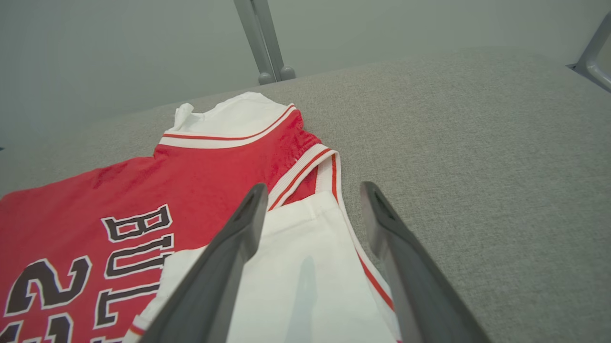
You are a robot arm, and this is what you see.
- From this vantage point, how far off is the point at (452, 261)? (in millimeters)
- 148 mm.
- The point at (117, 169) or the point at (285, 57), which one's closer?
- The point at (117, 169).
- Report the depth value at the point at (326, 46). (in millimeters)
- 581 mm.
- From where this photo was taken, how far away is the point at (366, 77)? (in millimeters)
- 306 mm.
